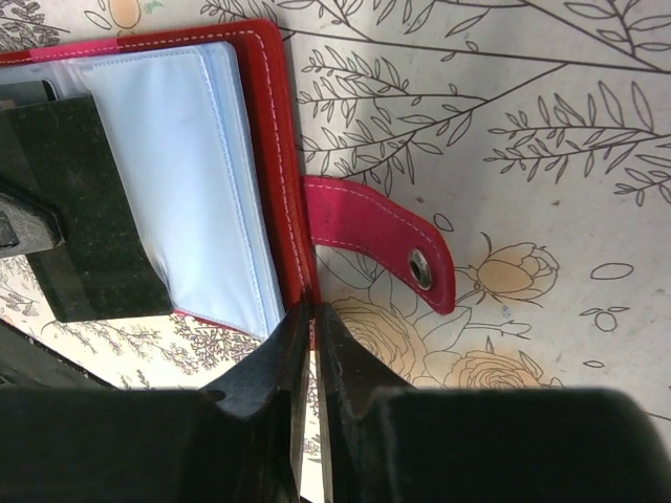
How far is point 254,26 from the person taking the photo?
11.3cm

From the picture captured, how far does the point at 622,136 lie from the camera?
9.4 centimetres

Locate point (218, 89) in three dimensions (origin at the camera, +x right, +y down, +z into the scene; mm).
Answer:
(-31, -42, 117)

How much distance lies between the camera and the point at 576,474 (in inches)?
1.19

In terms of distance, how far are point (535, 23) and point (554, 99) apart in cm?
1.5

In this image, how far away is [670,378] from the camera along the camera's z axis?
112mm

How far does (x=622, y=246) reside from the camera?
0.103 meters

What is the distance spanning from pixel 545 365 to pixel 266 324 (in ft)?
0.282

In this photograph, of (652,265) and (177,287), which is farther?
(177,287)

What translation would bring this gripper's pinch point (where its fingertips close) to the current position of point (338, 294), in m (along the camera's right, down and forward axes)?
(0.008, -0.006, -0.003)

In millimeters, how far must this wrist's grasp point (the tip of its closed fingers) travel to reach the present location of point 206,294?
41

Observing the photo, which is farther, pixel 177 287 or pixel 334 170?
pixel 177 287

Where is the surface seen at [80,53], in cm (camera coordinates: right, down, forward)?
(-8.3, -6.4, 14.3)

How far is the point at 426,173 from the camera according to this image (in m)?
0.115

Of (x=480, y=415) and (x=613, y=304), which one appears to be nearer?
(x=480, y=415)

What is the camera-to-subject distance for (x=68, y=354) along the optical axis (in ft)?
0.852

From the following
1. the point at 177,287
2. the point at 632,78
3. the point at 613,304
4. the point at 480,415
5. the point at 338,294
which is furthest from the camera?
the point at 177,287

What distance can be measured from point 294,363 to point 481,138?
0.216 feet

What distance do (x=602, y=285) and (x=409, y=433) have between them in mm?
96

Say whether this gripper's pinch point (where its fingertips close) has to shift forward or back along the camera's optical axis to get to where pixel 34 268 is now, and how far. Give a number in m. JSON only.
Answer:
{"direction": "forward", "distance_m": 0.028}

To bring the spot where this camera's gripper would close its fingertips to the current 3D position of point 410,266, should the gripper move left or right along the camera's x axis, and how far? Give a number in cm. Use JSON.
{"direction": "right", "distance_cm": 2.8}

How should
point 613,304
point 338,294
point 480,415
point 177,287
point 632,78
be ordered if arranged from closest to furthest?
point 480,415
point 632,78
point 613,304
point 338,294
point 177,287

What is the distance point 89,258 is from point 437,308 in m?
0.132

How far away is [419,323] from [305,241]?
0.042 meters

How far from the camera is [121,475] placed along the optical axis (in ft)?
0.096

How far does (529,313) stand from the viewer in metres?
0.120

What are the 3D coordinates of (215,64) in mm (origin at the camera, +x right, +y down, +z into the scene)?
(-31, -48, 114)
